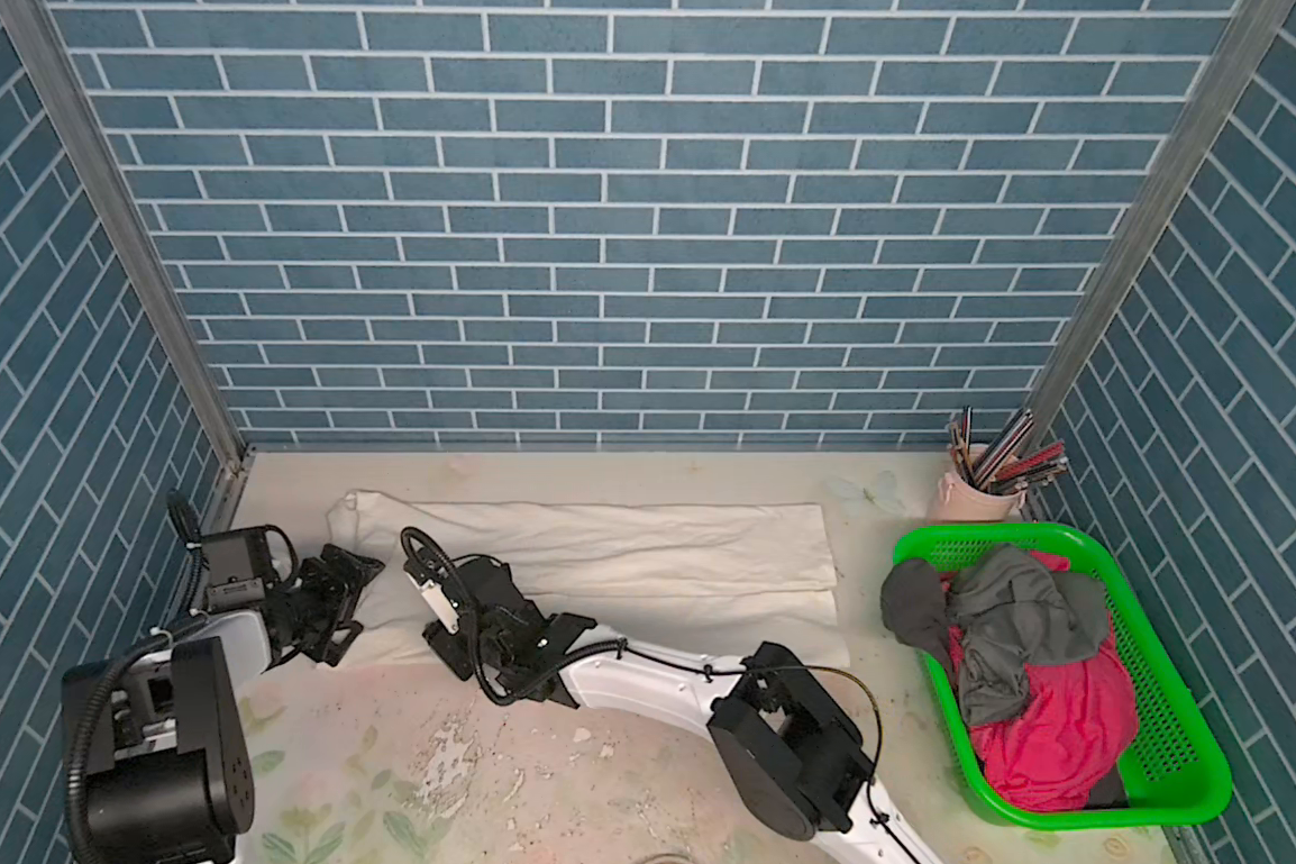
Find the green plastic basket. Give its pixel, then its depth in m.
(1183, 774), 0.863 m
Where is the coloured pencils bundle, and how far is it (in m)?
(1005, 458), 1.072 m
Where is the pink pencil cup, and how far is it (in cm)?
(954, 500), 106.4 cm
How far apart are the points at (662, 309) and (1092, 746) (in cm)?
70.2
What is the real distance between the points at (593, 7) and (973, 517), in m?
0.751
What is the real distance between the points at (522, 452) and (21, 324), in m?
0.645
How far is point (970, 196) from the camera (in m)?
0.971
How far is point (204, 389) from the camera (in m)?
1.160
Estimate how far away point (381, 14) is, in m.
0.816
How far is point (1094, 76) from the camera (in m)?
0.867
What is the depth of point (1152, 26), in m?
0.833
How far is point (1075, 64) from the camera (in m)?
0.856
